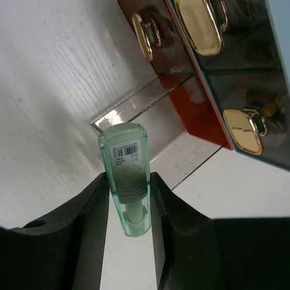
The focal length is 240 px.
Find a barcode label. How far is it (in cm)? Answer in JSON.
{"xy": [126, 159], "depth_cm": 13.3}
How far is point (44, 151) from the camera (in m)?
0.228
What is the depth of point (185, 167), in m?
0.232
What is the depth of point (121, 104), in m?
0.245
